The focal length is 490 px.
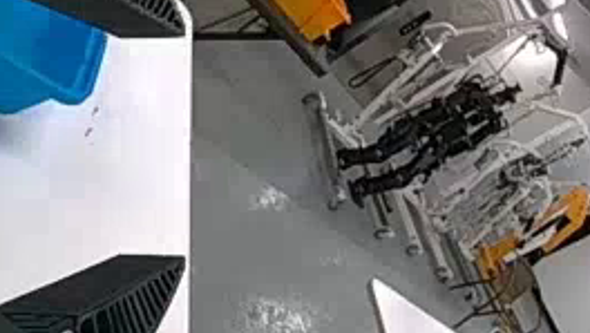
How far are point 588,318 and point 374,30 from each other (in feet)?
23.576

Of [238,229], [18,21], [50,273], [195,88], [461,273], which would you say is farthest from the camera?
[461,273]

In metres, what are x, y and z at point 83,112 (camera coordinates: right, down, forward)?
(-0.219, -0.057, 0.534)

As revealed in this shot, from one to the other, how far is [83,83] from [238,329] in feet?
5.172

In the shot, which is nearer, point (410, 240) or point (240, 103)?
point (240, 103)

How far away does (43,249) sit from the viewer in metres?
0.418

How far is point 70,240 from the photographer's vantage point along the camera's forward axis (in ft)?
1.454

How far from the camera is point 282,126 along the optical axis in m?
3.159

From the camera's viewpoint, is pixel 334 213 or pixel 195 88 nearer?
pixel 195 88

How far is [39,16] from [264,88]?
8.844 ft

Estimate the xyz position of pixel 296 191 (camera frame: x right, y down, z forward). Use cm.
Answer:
(1.6, 14.0, 284.3)

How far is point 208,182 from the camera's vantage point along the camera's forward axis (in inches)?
86.07

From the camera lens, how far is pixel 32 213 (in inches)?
16.80

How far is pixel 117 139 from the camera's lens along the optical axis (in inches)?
21.89

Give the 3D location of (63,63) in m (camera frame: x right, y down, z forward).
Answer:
(-0.214, -0.097, 0.475)

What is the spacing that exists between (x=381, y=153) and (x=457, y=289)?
2163 mm

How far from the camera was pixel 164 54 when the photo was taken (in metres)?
0.743

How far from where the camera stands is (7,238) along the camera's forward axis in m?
0.399

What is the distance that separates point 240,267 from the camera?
2.068m

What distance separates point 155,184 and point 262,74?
2826 millimetres

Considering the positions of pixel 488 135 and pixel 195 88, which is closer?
pixel 195 88

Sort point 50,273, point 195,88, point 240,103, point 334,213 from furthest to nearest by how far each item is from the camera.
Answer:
point 334,213 > point 240,103 > point 195,88 > point 50,273

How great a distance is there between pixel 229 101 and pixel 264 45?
112.1 cm
